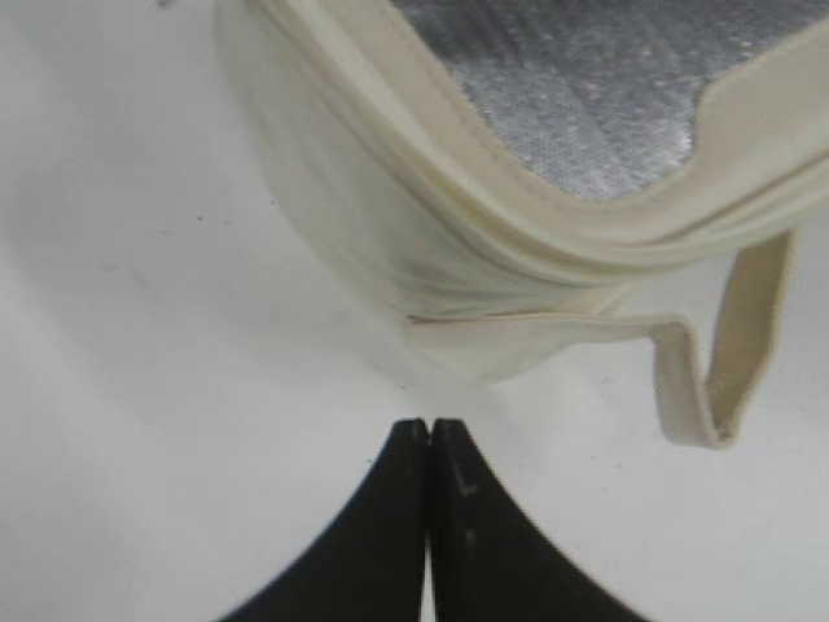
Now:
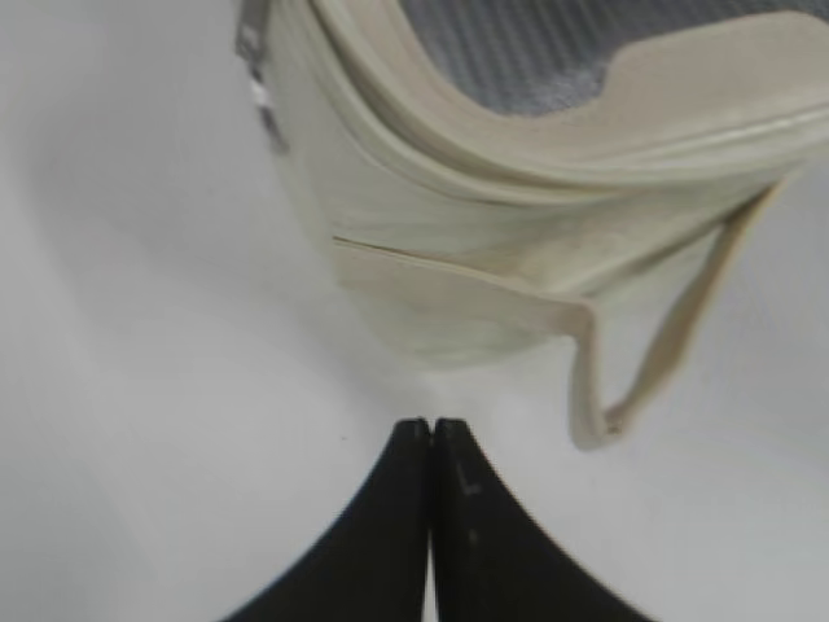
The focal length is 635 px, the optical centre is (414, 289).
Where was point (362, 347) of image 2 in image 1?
[386, 373]
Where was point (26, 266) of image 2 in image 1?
[13, 333]
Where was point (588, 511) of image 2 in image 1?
[637, 510]
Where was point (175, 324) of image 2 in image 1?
[186, 375]
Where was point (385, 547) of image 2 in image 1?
on the gripper
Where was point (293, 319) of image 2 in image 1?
[310, 352]
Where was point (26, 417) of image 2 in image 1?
[47, 500]
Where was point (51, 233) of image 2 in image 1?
[32, 293]
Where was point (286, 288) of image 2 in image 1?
[297, 319]
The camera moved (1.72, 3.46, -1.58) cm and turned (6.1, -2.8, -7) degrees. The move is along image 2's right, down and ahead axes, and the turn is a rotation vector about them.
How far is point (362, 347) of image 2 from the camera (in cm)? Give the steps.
Same point in image 1: (386, 373)
Lens distortion: small
With the camera's turn undone = (386, 373) rotated by (-6.1, 2.8, 7) degrees = (402, 440)
Disparity in y = 440 − 347 = 93 px
Pixels from centre = 440 − 289 = 151 px
Depth = (focal length × move down − pixels from centre × move ahead) ÷ disparity = (635 × 3.46 − 151 × (-1.58)) ÷ 93 = (2197.1 − (-238.58)) ÷ 93 = 2435.68 ÷ 93 = 26.2 cm
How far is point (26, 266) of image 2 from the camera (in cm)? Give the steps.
Same point in image 1: (13, 333)
Lens distortion: small
With the camera's turn undone = (13, 333) rotated by (-6.1, 2.8, 7) degrees = (45, 353)
Disparity in y = 353 − 266 = 87 px
Pixels from centre = 353 − 289 = 64 px
Depth = (focal length × move down − pixels from centre × move ahead) ÷ disparity = (635 × 3.46 − 64 × (-1.58)) ÷ 87 = (2197.1 − (-101.12)) ÷ 87 = 2298.22 ÷ 87 = 26.4 cm
